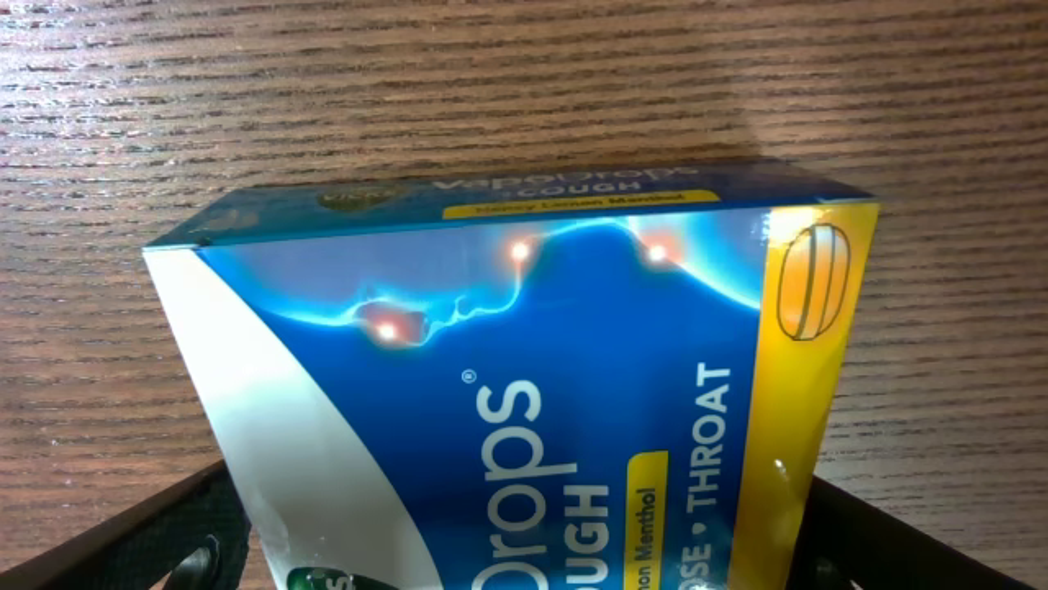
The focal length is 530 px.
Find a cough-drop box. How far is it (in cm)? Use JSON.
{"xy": [524, 377], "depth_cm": 6.3}
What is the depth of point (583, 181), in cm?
7.5
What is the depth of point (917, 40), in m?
0.08
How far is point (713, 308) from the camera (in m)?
0.06
